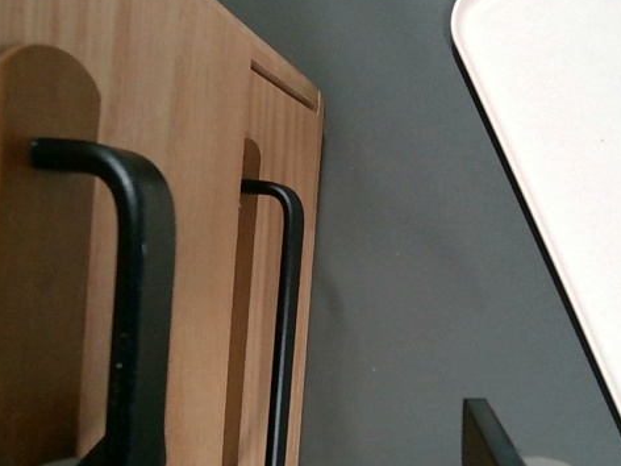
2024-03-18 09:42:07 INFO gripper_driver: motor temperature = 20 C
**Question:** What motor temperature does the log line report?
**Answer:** The log line reports a motor temperature of 20 C.

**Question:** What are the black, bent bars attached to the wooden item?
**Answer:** They look like handles.

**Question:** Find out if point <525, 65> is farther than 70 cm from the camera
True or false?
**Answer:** False.

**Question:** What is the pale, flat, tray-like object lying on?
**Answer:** It is lying on a plain grey surface.

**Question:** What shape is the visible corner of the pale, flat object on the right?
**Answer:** The corner is rounded.

